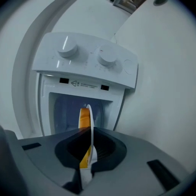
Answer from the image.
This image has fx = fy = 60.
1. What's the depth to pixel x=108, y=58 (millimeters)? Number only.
96
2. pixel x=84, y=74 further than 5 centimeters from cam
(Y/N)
Y
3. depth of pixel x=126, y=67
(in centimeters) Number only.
12.4
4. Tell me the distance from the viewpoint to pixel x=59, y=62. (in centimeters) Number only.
8.4
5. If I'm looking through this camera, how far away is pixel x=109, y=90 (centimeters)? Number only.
15.8
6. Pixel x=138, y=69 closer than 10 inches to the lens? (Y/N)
Y
